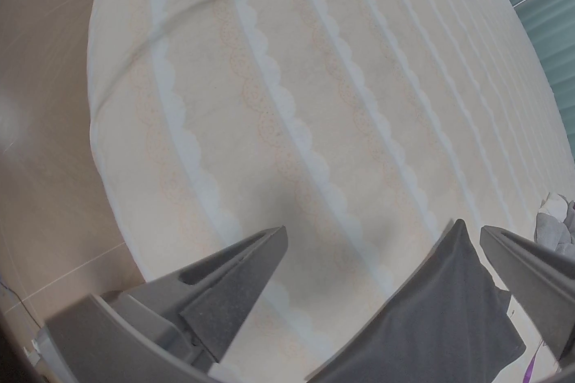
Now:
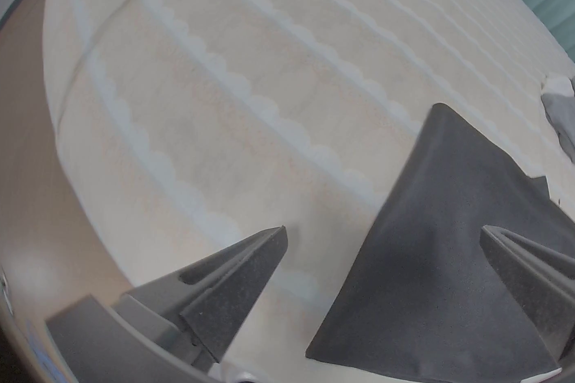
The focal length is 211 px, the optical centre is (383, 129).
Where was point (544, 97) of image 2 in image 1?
[539, 216]
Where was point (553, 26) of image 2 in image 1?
[573, 132]
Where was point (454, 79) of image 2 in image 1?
[478, 195]
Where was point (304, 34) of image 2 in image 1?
[383, 126]
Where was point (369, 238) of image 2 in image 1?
[378, 321]
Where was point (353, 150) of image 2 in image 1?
[388, 250]
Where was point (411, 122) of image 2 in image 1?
[435, 232]
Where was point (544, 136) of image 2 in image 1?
hidden
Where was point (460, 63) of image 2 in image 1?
[487, 178]
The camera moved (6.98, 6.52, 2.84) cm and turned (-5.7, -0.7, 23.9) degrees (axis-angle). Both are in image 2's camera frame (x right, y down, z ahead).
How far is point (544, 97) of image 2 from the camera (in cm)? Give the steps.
In image 1: (539, 216)
Lens distortion: too large to triangulate
Depth ~ 37.5 cm
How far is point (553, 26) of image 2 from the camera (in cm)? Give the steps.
In image 1: (573, 132)
Lens distortion: too large to triangulate
Depth ~ 110.1 cm
